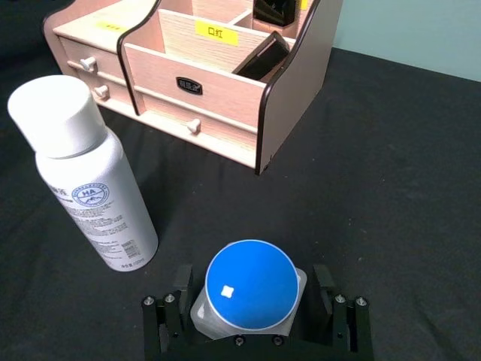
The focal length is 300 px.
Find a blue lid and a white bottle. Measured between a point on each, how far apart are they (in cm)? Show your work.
Blue lid: at (269, 289), depth ≈ 14.7 cm
White bottle: at (83, 163), depth ≈ 15.0 cm
Difference across the image ≈ 11.4 cm
Depth difference = 15.0 − 14.7 = 0.3 cm
Distance = √(difference across the image² + depth difference²) = √(11.4² + 0.3²) = 11.4 cm
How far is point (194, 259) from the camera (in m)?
0.239
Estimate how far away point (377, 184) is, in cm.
29.0
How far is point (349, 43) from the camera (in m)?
0.481
